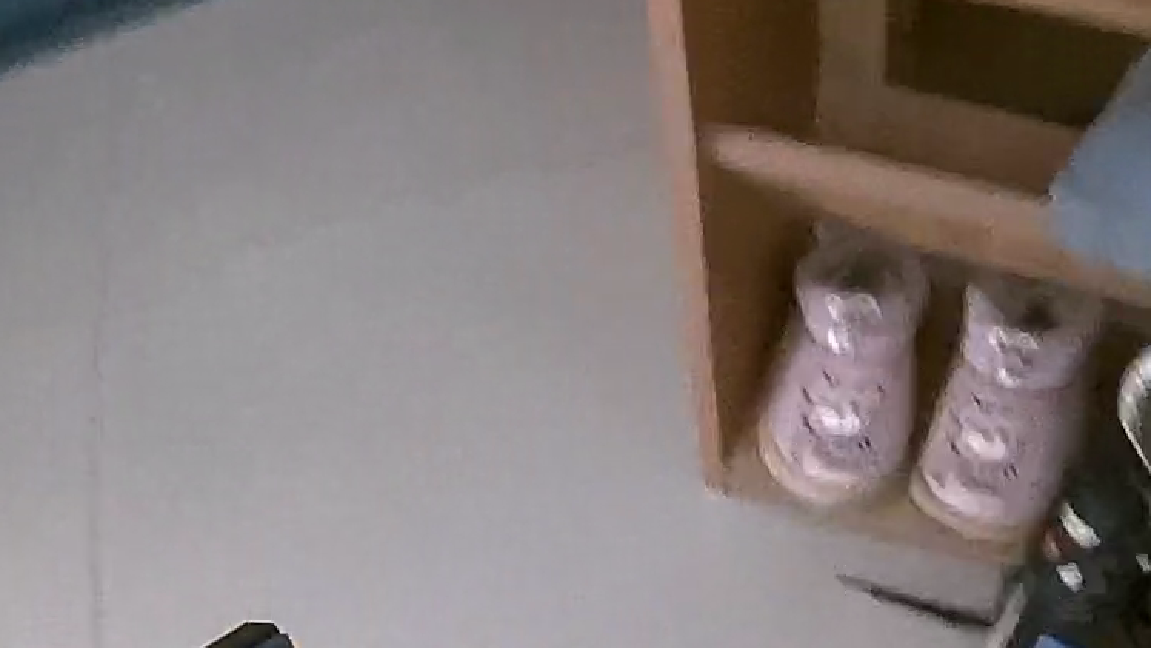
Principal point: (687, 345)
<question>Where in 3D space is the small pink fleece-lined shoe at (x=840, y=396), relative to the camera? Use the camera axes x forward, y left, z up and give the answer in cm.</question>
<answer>55.4, -7.4, -2.4</answer>
